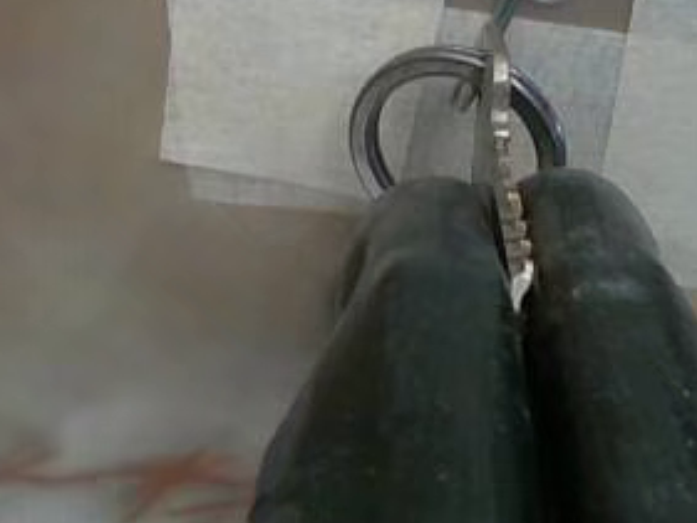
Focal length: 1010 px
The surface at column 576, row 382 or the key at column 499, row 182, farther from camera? the key at column 499, row 182
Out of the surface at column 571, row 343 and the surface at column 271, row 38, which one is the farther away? the surface at column 271, row 38
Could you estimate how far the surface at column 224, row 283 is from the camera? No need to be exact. roughly 15 cm
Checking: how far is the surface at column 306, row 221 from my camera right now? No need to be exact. roughly 15 cm
